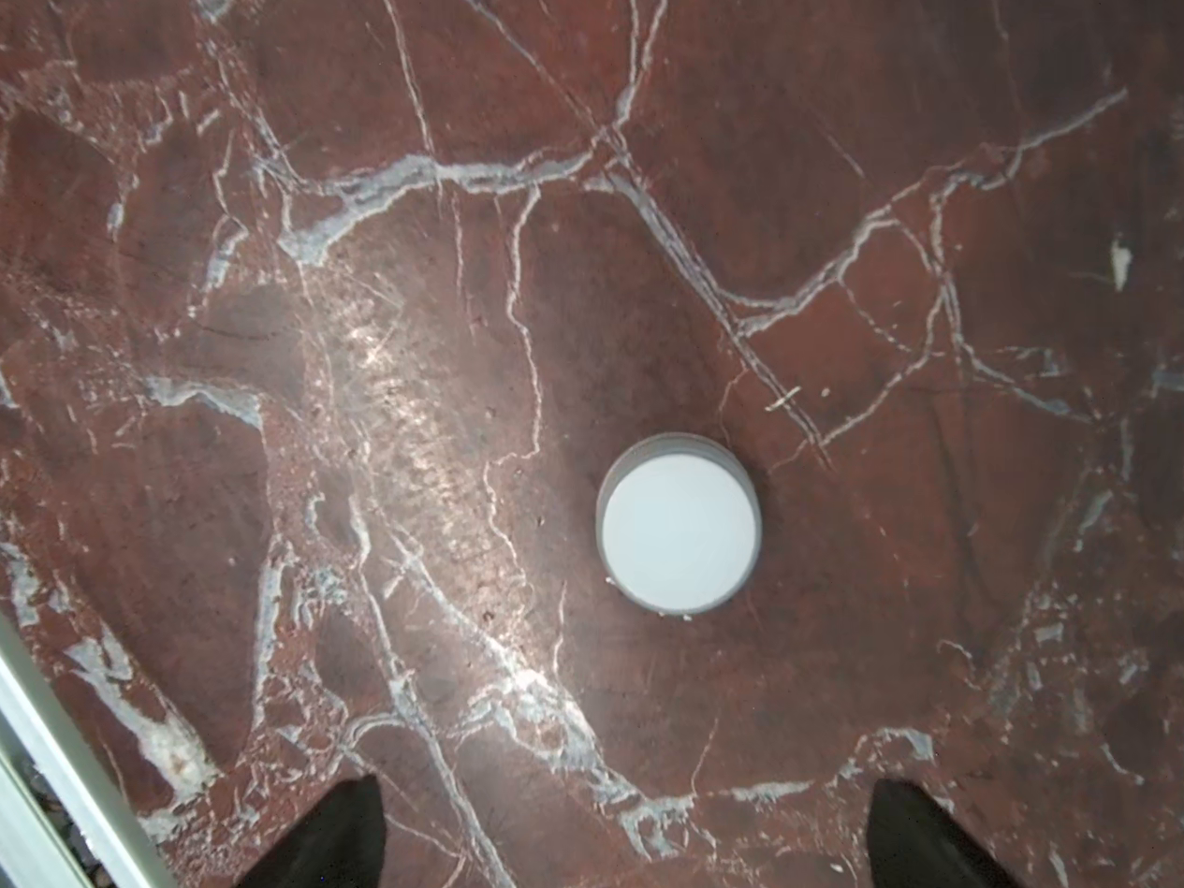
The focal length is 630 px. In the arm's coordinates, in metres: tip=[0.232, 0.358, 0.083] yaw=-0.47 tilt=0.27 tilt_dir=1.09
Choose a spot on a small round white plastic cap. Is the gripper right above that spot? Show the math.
Small round white plastic cap: pixel (680, 526)
Spot straight below the gripper: (622, 605)
Offset right in the image ≈ 0.014 m
Offset up in the image ≈ 0.025 m
Image right, in the arm's axes = (cos(yaw), sin(yaw)) = (cos(-0.47), sin(-0.47)) = (0.892, -0.453)
Image up, in the arm's axes = (-sin(yaw), cos(yaw)) = (0.453, 0.892)
Move = offset right × image right + offset up × image up = 0.014 × (0.892, -0.453) + 0.025 × (0.453, 0.892) = (0.024, 0.016) m
Goal = tip + move = (0.232, 0.358) + (0.024, 0.016) = (0.256, 0.374) m
Distance to move = √(0.024² + 0.016²) = 0.029 m
Lined up (within 0.02 m)? 0.029 ≥ 0.02, so no
